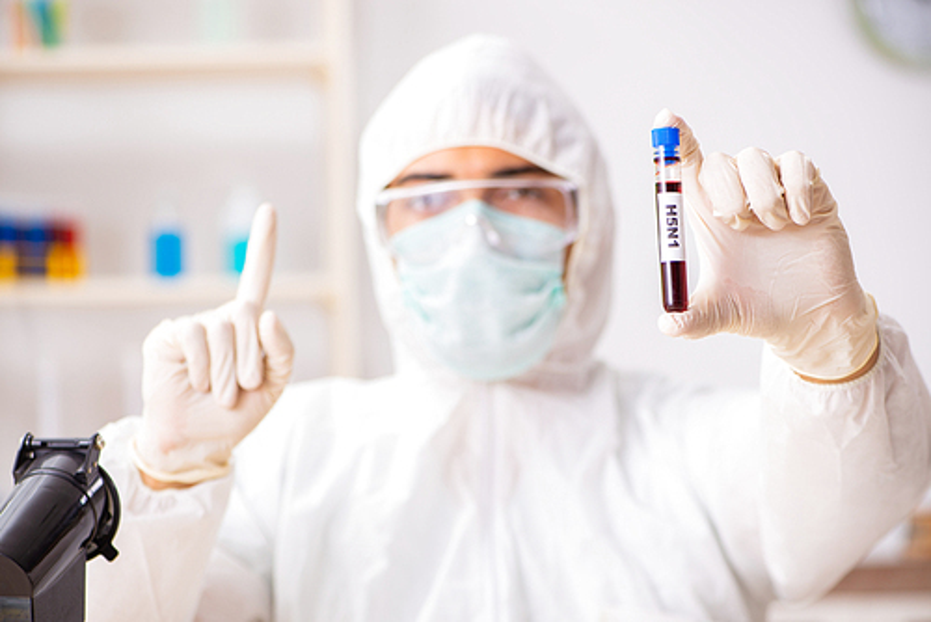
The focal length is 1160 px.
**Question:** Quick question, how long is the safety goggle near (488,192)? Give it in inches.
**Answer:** About 6.2 in.

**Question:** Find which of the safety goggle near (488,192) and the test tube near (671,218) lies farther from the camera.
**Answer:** The safety goggle.

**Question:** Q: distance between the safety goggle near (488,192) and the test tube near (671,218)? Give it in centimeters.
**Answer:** About 27.9 cm.

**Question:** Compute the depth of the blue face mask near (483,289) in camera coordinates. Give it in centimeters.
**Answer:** About 86.7 cm.

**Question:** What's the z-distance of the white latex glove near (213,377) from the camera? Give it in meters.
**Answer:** About 0.739 m.

